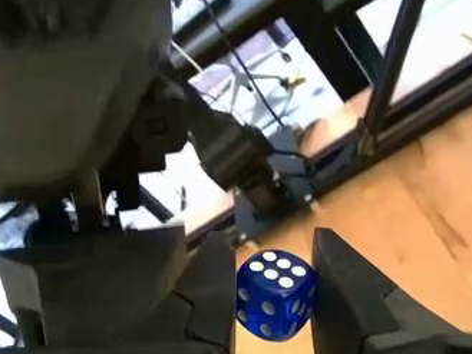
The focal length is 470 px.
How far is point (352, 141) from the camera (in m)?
0.67
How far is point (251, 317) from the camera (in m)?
0.09
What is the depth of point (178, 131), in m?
0.17
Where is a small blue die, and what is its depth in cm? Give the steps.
Pixel: (274, 295)
Endpoints: (274, 341), (278, 250)
Apparent size = √((278 - 274)² + (341 - 250)²) = 91 px
Real size ≈ 1.8 cm
Depth = focal length · real size / apparent size = 470 · 1.8 / 91 = 9.3 cm
